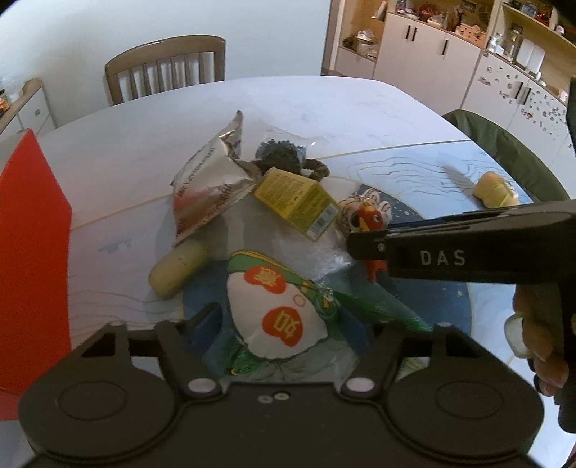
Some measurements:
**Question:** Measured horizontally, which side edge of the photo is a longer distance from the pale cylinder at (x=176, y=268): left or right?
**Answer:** right

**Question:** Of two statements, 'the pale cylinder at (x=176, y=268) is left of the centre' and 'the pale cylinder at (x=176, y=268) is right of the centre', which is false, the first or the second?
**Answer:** the second

